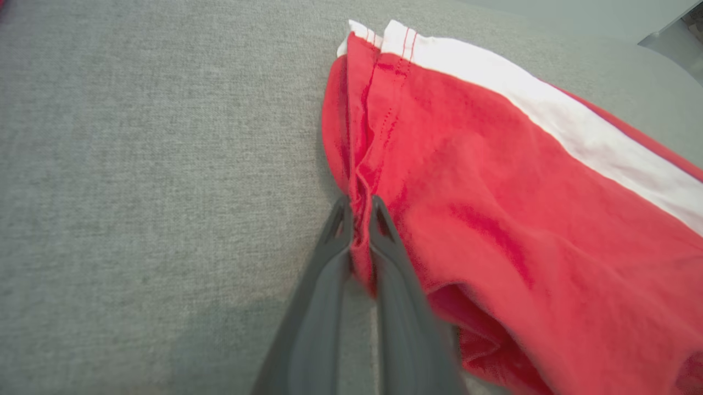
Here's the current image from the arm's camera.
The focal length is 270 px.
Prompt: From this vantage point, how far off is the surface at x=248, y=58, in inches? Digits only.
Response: 5.4

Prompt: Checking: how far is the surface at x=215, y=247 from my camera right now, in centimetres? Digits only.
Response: 9.7

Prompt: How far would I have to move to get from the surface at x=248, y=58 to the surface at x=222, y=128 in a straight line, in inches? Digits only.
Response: 1.8

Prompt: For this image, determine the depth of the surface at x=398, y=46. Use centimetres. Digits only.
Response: 15.6

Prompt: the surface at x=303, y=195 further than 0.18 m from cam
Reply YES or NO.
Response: NO.

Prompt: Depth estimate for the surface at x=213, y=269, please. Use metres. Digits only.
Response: 0.094

